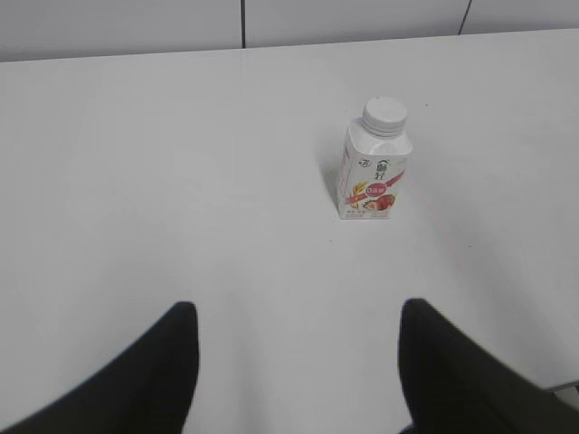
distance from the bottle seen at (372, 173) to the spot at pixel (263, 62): 340mm
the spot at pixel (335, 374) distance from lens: 351mm
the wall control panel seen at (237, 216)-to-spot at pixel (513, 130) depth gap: No wall control panel in this image
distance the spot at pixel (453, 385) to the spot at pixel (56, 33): 715mm
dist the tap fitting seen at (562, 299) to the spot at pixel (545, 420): Can't see any tap fitting
